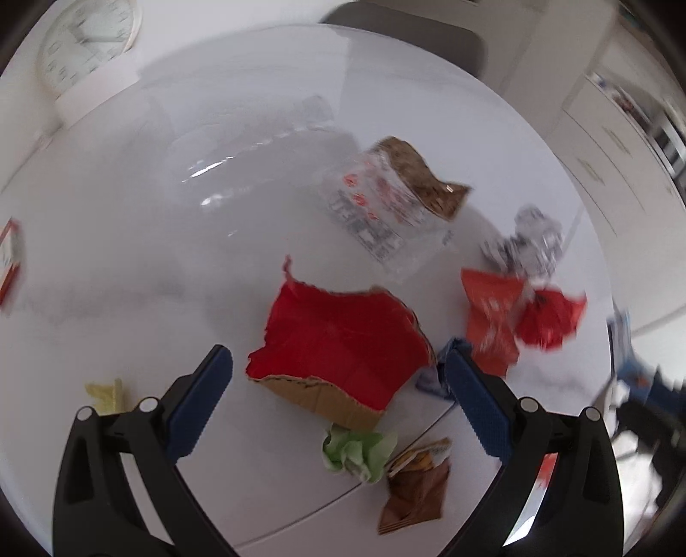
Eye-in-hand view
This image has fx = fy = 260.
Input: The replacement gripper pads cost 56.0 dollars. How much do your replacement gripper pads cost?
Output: They cost 56.0 dollars.
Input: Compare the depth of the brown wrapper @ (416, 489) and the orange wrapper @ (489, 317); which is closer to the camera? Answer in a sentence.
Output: When the brown wrapper @ (416, 489) and the orange wrapper @ (489, 317) are compared by distance to the camera, the closer is the brown wrapper.
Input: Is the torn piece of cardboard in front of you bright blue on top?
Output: No, the torn cardboard is red on top.
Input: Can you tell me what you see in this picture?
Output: I see a white table scattered with crumpled wrappers, clear plastic packaging and a torn piece of cardboard, with my gripper's two fingers in the foreground.
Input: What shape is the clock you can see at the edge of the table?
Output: The clock is round.
